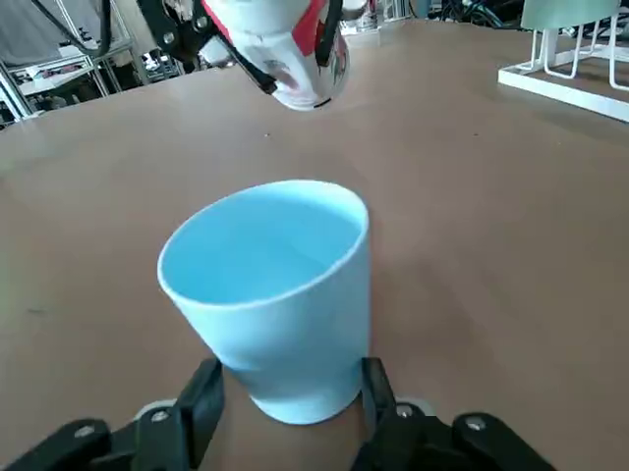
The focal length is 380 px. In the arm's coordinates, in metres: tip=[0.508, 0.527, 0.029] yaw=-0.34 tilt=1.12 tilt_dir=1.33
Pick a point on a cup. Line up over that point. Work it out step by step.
Cup: at (265, 270)
Where the gripper would land: (307, 405)
Error right in the picture ≈ -0.011 m
Error up in the picture ≈ 0.040 m
Picture right, in the arm's axes = (cos(yaw), sin(yaw)) = (cos(-0.34), sin(-0.34)) = (0.943, -0.333)
Picture up, in the arm's axes = (-sin(yaw), cos(yaw)) = (0.333, 0.943)
Move = error right × picture right + error up × picture up = -0.011 × (0.943, -0.333) + 0.040 × (0.333, 0.943) = (0.003, 0.041) m
Target = tip + move = (0.508, 0.527) + (0.003, 0.041) = (0.511, 0.568) m
Distance to move = √(0.003² + 0.041²) = 0.041 m
Lined up before the move (within 0.02 m)? 0.041 ≥ 0.02, so no
